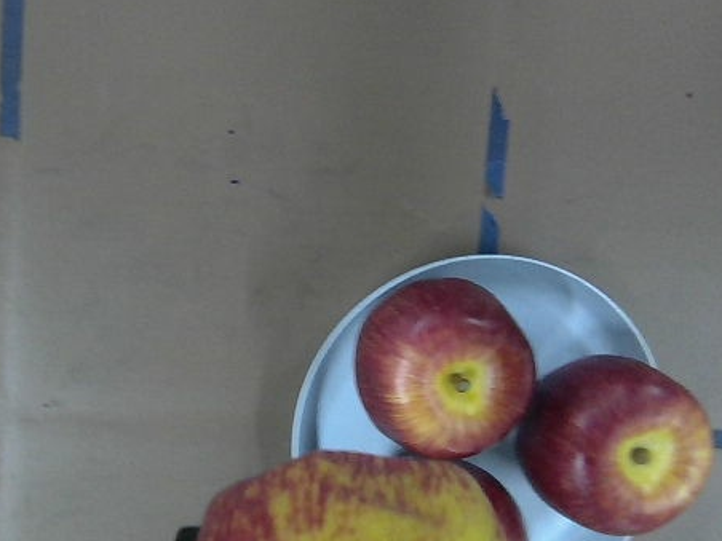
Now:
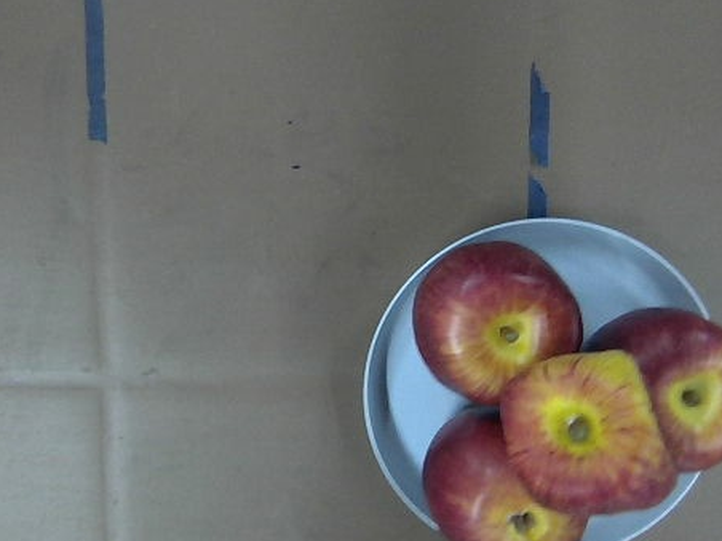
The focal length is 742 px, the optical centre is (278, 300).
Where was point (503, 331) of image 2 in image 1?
[455, 379]
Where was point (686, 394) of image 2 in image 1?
[636, 452]
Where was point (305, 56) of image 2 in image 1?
[250, 60]
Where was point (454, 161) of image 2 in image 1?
[405, 188]
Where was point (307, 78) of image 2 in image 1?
[251, 85]
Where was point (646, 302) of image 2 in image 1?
[594, 348]
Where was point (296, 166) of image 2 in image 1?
[234, 181]
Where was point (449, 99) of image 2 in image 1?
[403, 121]
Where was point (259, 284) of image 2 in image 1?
[184, 310]
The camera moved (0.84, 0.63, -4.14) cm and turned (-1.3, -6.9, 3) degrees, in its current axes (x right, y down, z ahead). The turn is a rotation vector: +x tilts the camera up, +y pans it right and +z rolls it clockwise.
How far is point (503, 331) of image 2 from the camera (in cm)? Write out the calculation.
Same point in image 1: (455, 379)
Lens distortion: small
Corrected for the turn = (455, 379) rotated by (1.3, 6.9, -3) degrees = (556, 353)
Shift in x = 556 − 503 = 53 px
Pixels from centre = 556 − 278 = 278 px
Depth = (focal length × move right − pixels from centre × move ahead) ÷ shift = (742 × 0.84 − 278 × (-4.14)) ÷ 53 = (623.28 − (-1150.92)) ÷ 53 = 1774.2 ÷ 53 = 33.5 cm
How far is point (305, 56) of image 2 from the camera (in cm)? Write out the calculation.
Same point in image 1: (250, 60)
Lens distortion: small
Corrected for the turn = (250, 60) rotated by (1.3, 6.9, -3) degrees = (326, 40)
Shift in x = 326 − 305 = 21 px
Pixels from centre = 326 − 278 = 48 px
Depth = (focal length × move right − pixels from centre × move ahead) ÷ shift = (742 × 0.84 − 48 × (-4.14)) ÷ 21 = (623.28 − (-198.72)) ÷ 21 = 822 ÷ 21 = 39.1 cm
